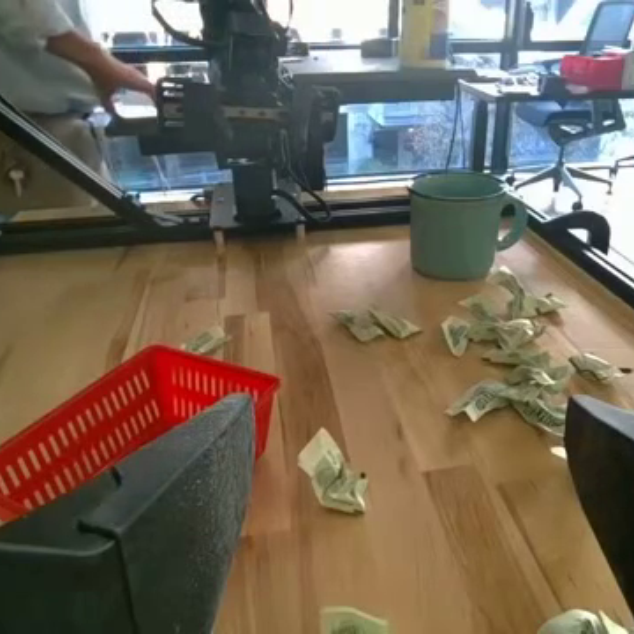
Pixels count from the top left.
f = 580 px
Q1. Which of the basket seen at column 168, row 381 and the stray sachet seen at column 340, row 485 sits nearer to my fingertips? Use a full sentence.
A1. The hand is nearer to either the basket seen at column 168, row 381 or the stray sachet seen at column 340, row 485, and that one is the stray sachet.

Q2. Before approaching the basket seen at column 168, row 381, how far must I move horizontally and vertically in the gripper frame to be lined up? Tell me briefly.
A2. Shift 6.0 inches to the left and 5.2 inches down.

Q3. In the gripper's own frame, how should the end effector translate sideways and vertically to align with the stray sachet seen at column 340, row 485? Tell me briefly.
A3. Move 1.0 inches to the left and 7.0 inches down.

